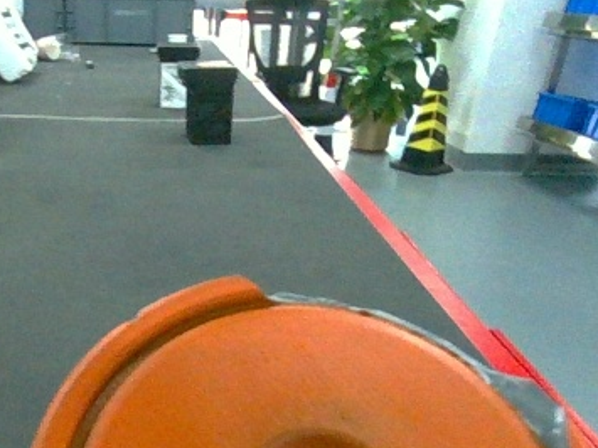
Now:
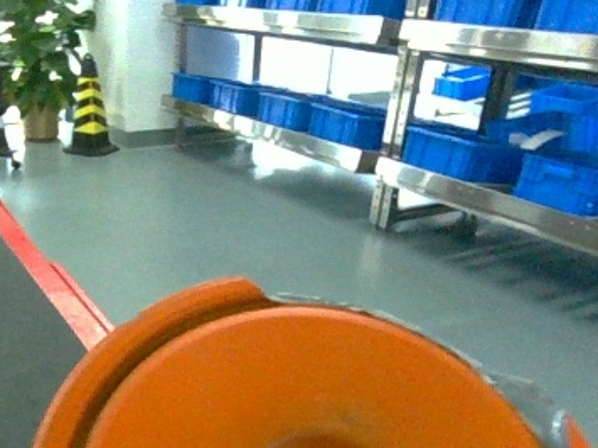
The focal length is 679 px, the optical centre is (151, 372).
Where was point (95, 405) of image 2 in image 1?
moved
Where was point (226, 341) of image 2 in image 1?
moved
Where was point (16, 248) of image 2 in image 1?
[433, 294]
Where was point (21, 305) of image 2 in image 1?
hidden
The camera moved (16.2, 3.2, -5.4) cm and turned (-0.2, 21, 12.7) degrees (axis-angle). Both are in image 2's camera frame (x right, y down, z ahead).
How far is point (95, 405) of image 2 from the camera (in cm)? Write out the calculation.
In image 1: it moved, so can't triangulate
Estimated depth ≈ 7.0 cm
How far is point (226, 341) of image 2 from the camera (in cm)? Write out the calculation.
In image 1: it moved, so can't triangulate
Estimated depth ≈ 6.9 cm
